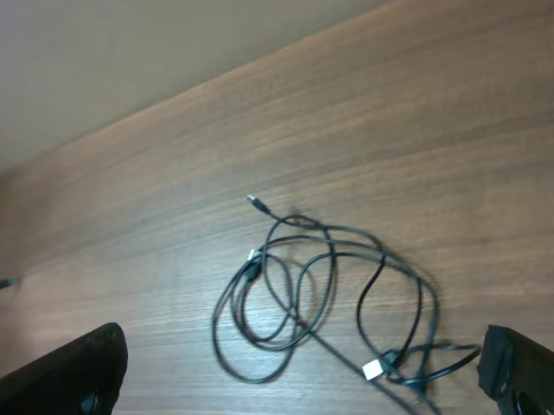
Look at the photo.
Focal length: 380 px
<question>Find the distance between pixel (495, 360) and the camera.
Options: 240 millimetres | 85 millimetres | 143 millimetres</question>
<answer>85 millimetres</answer>
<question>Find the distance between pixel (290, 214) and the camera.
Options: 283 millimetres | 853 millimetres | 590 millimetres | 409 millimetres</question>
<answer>409 millimetres</answer>
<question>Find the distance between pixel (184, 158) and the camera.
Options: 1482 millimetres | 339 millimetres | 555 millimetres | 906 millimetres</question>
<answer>555 millimetres</answer>
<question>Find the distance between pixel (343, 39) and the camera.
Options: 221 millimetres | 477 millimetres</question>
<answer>477 millimetres</answer>
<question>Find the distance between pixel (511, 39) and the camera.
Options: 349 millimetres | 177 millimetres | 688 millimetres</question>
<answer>349 millimetres</answer>
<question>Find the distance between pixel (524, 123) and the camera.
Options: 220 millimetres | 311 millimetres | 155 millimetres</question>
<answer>311 millimetres</answer>
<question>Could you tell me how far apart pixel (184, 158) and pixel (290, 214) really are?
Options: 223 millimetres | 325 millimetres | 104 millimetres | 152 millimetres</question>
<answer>223 millimetres</answer>
